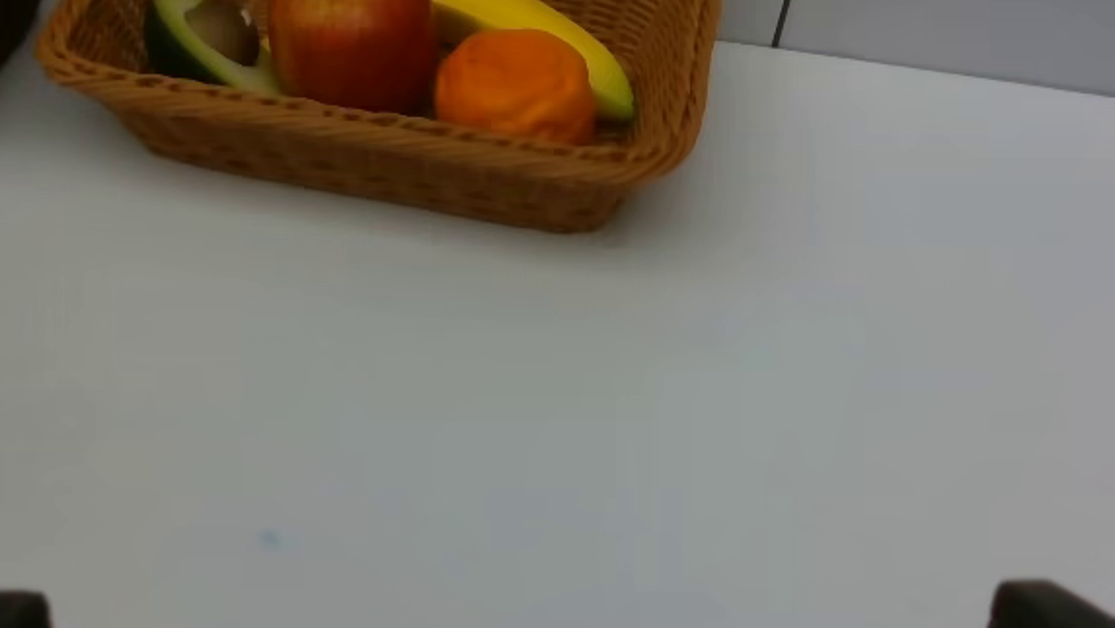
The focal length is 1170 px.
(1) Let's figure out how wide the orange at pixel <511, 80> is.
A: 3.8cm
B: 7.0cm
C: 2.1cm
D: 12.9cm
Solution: B
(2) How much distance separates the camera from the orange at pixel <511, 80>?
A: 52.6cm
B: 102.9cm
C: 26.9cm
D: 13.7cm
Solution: A
